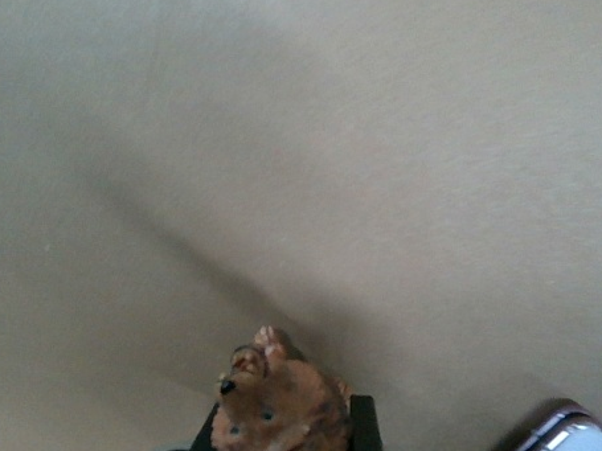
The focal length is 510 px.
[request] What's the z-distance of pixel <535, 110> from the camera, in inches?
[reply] 6.1 inches
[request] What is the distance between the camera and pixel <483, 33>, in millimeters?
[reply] 154 millimeters
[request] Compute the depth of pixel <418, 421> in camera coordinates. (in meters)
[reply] 0.174 meters
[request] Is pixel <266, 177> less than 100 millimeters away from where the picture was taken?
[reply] No
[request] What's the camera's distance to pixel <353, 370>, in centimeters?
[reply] 17.3 centimeters
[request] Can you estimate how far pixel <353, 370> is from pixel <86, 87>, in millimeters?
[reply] 127 millimeters
